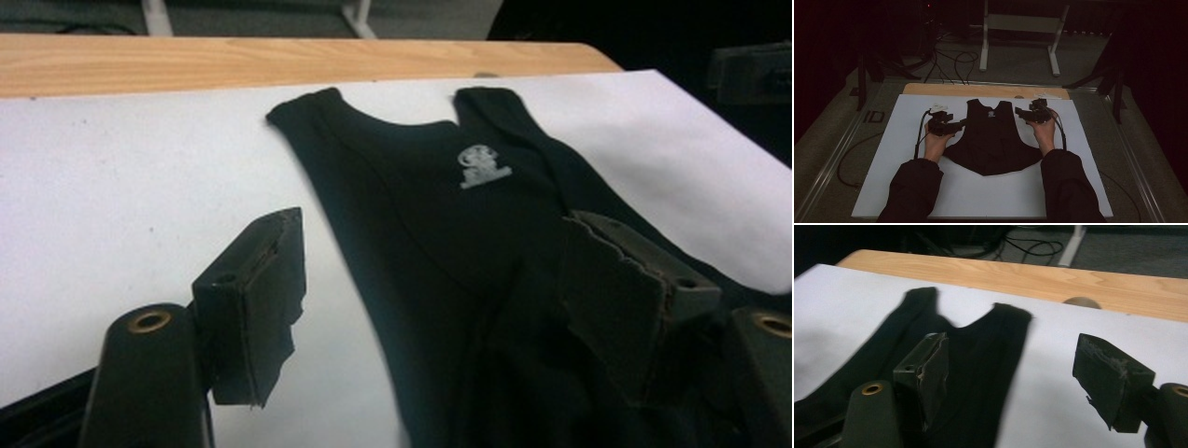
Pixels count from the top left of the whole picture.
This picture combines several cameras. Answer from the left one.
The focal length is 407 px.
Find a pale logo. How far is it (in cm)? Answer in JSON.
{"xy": [484, 167], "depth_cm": 24.9}
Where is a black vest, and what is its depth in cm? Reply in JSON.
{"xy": [439, 243], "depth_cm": 21.3}
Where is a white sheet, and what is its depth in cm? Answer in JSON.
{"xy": [129, 187], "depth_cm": 18.7}
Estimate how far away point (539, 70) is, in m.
0.455
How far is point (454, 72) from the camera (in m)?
0.396
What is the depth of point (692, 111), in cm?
44.1
